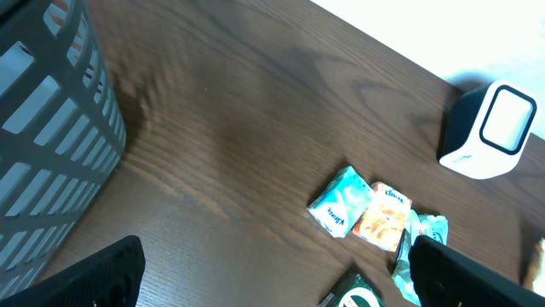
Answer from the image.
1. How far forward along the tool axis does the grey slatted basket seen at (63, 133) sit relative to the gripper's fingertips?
0.081 m
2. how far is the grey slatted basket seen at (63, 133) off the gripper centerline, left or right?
Left: 0.125 m
